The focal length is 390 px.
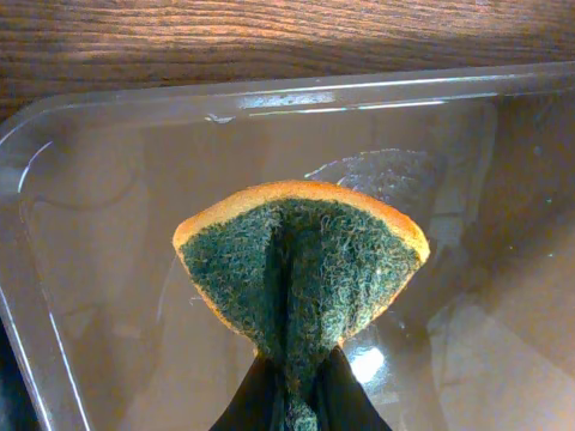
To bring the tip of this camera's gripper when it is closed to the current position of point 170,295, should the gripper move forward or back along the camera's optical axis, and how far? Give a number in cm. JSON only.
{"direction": "forward", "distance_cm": 9.9}

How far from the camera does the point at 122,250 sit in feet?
0.601

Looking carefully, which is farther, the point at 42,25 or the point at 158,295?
the point at 158,295

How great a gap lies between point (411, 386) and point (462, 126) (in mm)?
165

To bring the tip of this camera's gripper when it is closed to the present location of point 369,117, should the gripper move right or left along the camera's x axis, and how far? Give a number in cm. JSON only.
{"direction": "right", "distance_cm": 3.7}

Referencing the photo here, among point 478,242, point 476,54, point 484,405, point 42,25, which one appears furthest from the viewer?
point 484,405

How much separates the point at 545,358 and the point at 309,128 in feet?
0.790

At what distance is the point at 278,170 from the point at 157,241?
0.066m

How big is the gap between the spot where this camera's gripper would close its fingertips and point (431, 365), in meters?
0.186

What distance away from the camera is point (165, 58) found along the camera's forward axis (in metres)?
0.164

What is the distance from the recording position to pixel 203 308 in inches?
7.89

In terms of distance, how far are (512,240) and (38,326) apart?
258 millimetres

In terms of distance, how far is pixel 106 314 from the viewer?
0.625ft

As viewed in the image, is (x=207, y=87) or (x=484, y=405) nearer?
(x=207, y=87)

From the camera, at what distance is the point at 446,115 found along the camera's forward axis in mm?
196

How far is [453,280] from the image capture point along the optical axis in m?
0.229

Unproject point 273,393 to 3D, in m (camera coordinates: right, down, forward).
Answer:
(-0.002, 0.030, 0.066)

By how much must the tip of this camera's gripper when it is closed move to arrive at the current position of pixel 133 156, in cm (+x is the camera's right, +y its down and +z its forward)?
(-7.0, -6.0, 7.7)

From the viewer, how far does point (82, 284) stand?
0.603ft

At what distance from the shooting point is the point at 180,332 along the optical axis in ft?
0.661

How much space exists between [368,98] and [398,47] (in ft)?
0.090

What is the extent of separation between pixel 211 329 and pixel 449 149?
6.21 inches

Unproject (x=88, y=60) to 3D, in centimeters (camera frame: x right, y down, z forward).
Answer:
(-8.0, -6.2, 15.8)

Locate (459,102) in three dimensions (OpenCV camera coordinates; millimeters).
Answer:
(88, -58, 195)

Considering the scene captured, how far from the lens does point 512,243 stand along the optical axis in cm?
23.0

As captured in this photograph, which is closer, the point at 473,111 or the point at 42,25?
the point at 42,25

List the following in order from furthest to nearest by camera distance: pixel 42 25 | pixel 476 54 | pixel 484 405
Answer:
pixel 484 405 > pixel 476 54 > pixel 42 25
